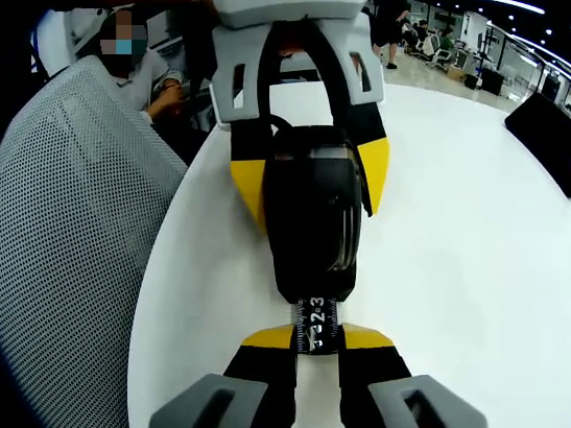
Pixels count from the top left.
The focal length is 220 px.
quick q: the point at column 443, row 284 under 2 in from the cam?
no

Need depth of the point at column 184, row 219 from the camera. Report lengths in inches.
7.7 in

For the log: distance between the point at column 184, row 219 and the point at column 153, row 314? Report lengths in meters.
0.091 m

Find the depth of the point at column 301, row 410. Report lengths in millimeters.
89 mm

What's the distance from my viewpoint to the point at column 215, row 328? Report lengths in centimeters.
12.8 cm

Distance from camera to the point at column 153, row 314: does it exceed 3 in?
yes

